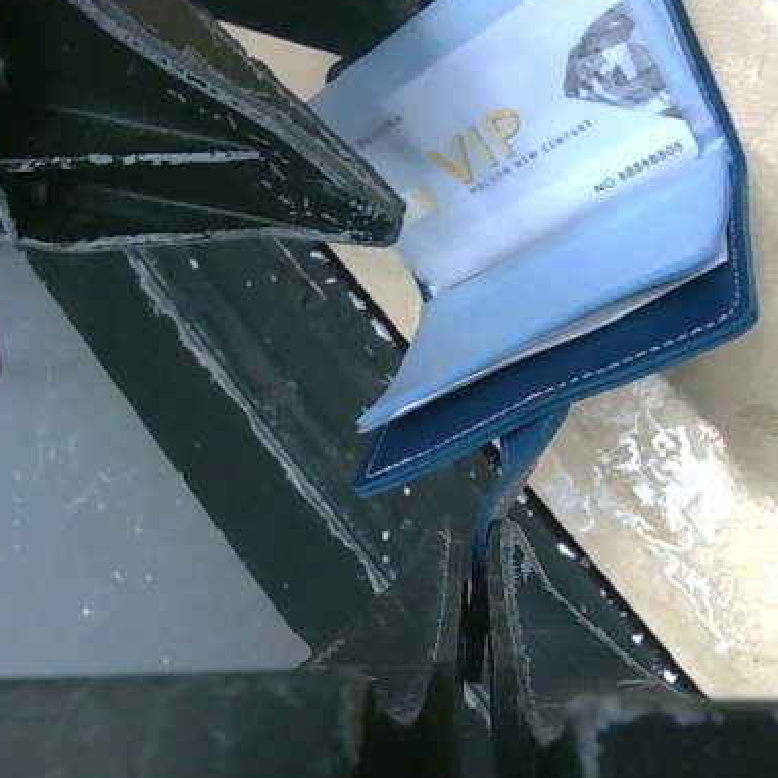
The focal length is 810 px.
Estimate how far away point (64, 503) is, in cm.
35.1
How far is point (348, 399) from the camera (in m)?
0.271
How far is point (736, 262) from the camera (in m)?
0.156
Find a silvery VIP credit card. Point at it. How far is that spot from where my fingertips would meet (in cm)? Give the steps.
Where the fingertips would meet: pixel (478, 540), depth ~ 14.9 cm
Silvery VIP credit card: pixel (548, 115), depth ~ 20.8 cm
Ahead = object depth - fingertip depth = 20.8 - 14.9 = 5.9 cm
Right of the fingertips ~ 1.8 cm
Down from the fingertips ~ -10.3 cm
Distance = sqrt(ahead**2 + right**2 + down**2) = sqrt(5.9**2 + 1.8**2 + (-10.3)**2) = 12.0 cm
